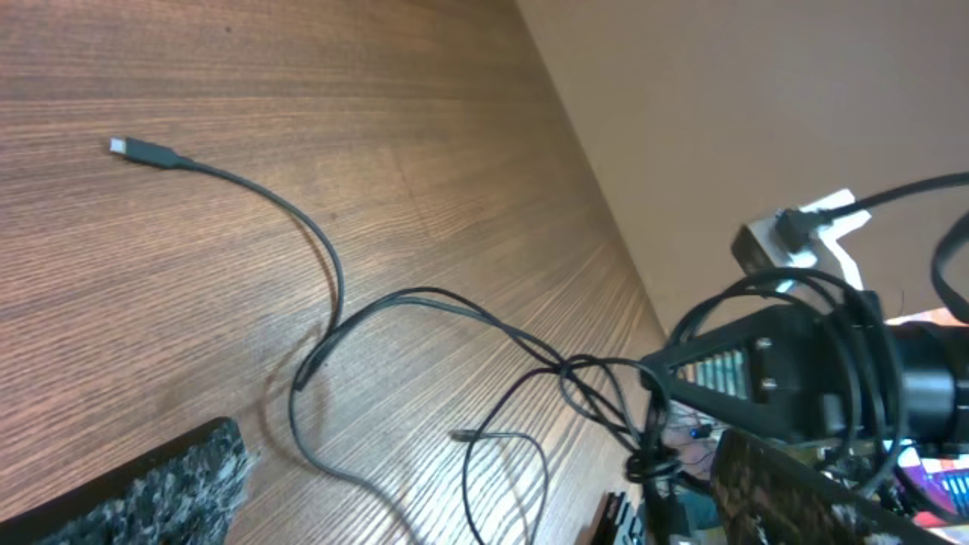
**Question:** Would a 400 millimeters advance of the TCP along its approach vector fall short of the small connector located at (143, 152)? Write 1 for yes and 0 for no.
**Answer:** 0

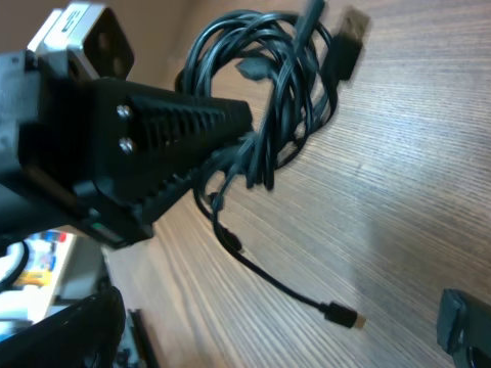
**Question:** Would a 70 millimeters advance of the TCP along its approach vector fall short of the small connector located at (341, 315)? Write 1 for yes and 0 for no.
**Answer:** 1

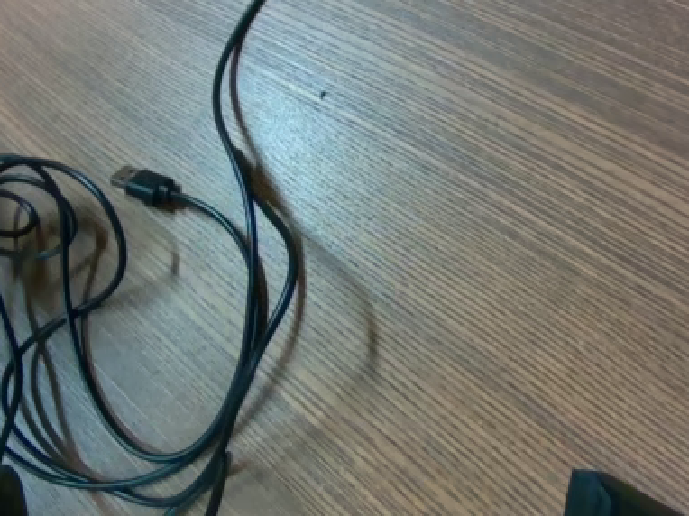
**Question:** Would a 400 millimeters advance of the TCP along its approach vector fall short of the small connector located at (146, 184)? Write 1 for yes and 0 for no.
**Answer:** 0

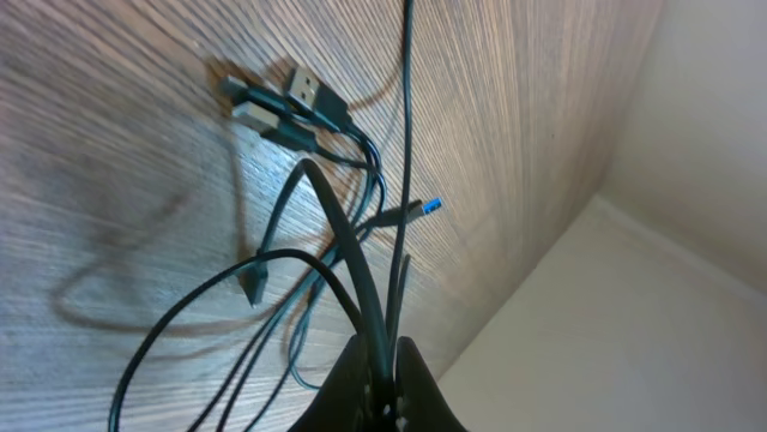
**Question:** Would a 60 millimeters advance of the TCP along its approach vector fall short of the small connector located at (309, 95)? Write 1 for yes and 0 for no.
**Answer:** 1

